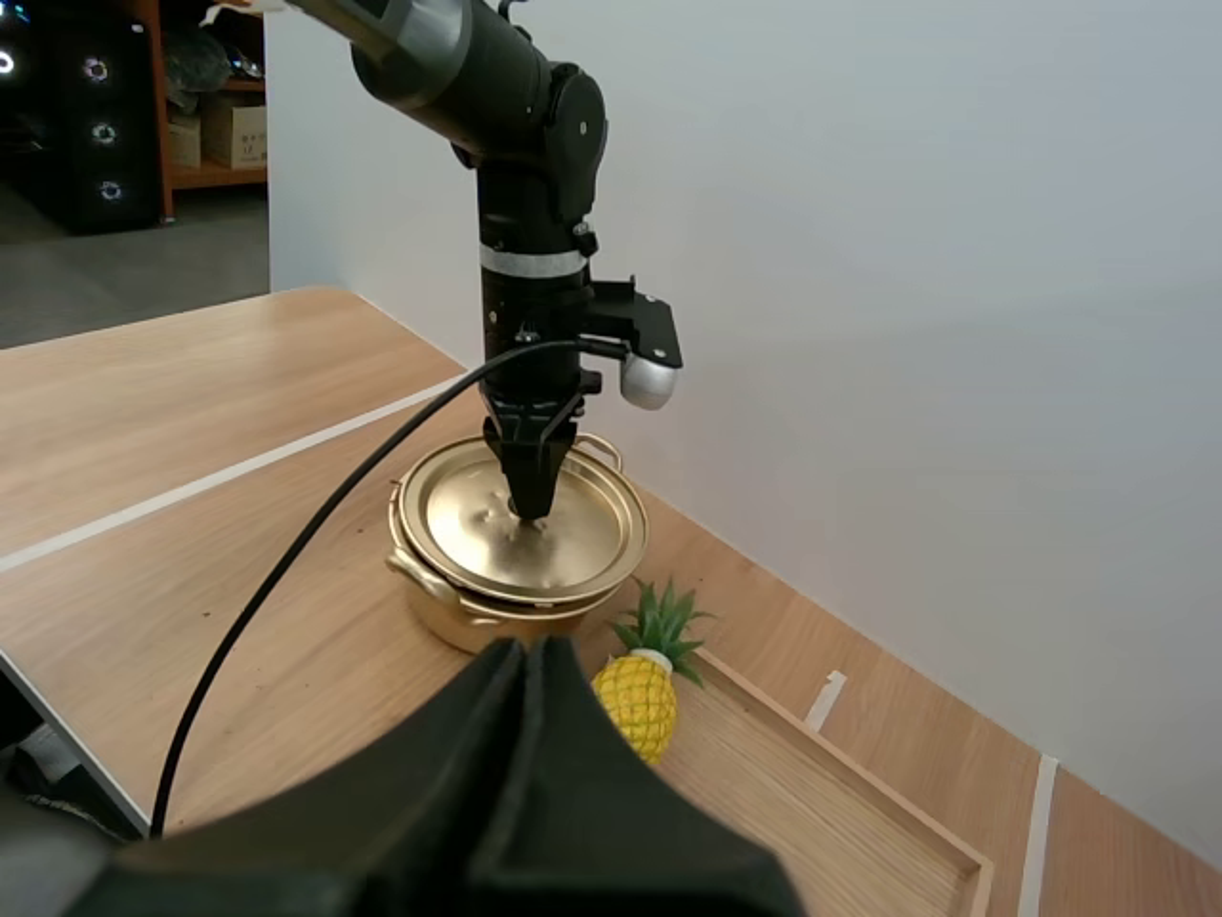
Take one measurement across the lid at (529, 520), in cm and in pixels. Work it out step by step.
Real span ≈ 16.9 cm
Opposite edges: (401, 520), (646, 520)
Span in the image = 646 - 401 = 245 px
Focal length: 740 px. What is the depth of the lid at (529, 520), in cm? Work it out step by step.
Depth = focal length × real span / span in the image = 740 × 16.9 / 245 = 51.0 cm
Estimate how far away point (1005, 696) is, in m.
0.571
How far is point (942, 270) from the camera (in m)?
0.489
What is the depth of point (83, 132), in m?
1.870
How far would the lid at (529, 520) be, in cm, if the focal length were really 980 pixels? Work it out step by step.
Depth = focal length × real span / span in the image = 980 × 16.9 / 245 = 67.6 cm
